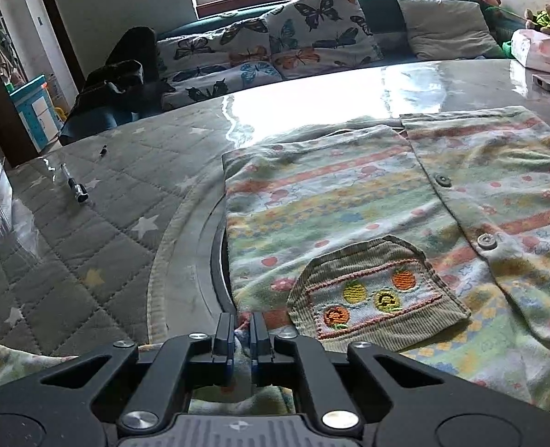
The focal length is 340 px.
How far away does the shirt @ <354, 210> sit from the point where this was shot?
Options: 23.4 cm | 7.6 cm | 11.1 cm | 16.1 cm
Answer: 23.4 cm
How far away does point <305, 122> sit from the point where this was shot?
Options: 35.6 cm | 52.4 cm | 113.2 cm | 77.0 cm
Answer: 35.6 cm
How far away does point <228, 99> sit from the point where this was shot?
Options: 47.1 cm | 26.5 cm
Answer: 47.1 cm
How far away does point <469, 220> sit from the point where this was shot?
Options: 85.7 cm | 41.5 cm | 20.1 cm
Answer: 20.1 cm
